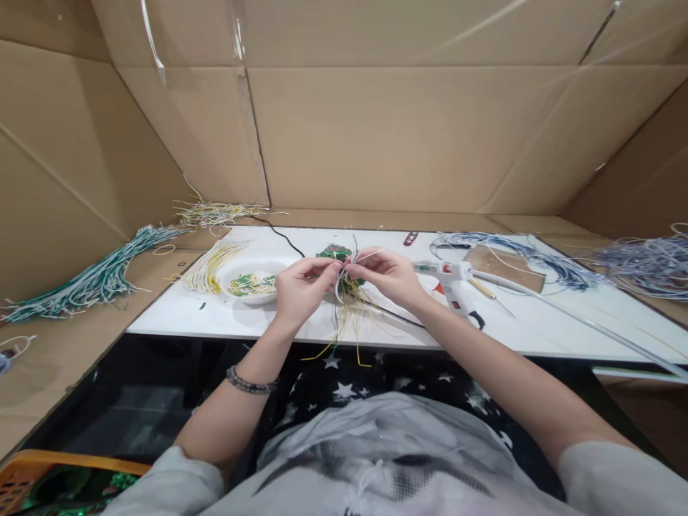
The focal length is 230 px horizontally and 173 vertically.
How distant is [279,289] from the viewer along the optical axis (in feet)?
0.924

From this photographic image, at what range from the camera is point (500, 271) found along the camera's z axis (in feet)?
1.578

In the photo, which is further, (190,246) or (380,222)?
(380,222)

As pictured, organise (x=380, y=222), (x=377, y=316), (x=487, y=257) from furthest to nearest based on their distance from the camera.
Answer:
(x=380, y=222), (x=487, y=257), (x=377, y=316)

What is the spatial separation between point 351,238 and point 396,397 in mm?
438

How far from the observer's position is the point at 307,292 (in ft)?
0.912

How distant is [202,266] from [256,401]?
1.040 ft

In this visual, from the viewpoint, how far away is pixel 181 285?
0.376 meters

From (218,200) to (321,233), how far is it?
1.346ft

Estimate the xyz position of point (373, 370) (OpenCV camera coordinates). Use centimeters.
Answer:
(5.2, 27.1, 41.9)

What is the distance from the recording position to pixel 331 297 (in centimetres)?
39.1

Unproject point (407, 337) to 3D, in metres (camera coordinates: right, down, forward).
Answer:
(0.088, 0.148, 0.328)

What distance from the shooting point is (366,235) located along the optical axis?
2.025 ft

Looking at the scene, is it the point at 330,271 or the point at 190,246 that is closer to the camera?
the point at 330,271

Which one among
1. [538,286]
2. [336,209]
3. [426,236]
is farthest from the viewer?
[336,209]

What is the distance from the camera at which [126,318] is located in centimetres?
31.5

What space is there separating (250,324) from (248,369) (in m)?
0.090

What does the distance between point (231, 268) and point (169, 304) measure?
125 millimetres

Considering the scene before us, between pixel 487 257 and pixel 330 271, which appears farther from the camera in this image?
pixel 487 257

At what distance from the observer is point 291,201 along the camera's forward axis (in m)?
0.751

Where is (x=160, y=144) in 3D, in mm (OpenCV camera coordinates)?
(-512, -421, 577)

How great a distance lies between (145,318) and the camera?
323 millimetres

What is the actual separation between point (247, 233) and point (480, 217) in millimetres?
718
